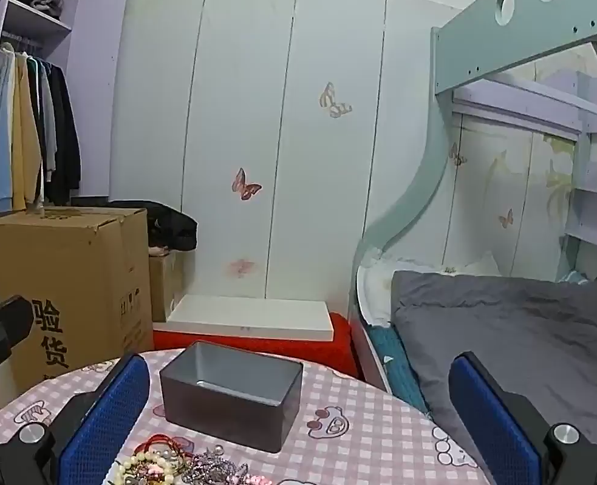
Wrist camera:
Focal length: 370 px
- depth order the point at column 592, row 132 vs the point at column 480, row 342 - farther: The point at column 592, row 132.
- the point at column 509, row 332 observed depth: 107 centimetres.
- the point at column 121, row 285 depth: 96 centimetres.
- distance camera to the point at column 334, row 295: 165 centimetres.
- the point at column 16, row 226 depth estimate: 82 centimetres.
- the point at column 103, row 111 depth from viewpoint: 137 centimetres.
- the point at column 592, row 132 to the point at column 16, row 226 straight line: 241 centimetres.
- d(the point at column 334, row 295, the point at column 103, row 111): 129 centimetres.
